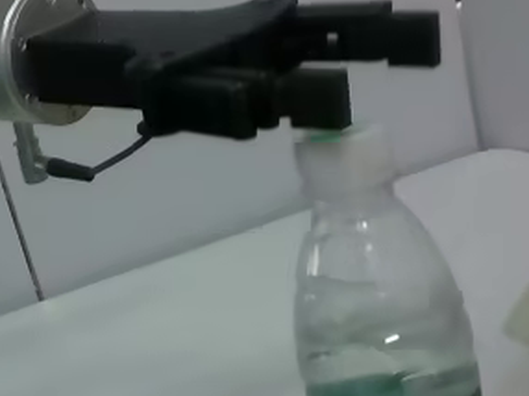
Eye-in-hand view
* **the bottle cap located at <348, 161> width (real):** 2.0 centimetres
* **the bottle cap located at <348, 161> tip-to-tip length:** 3.0 centimetres
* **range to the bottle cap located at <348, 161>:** 36.8 centimetres
